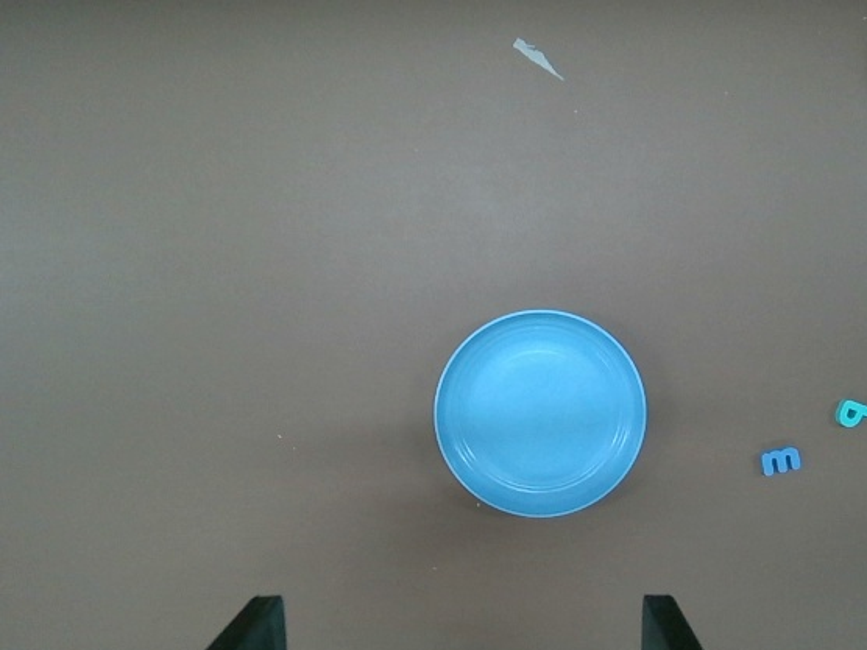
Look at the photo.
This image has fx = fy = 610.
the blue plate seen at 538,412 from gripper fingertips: 423 millimetres.
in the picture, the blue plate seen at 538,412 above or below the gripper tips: Above.
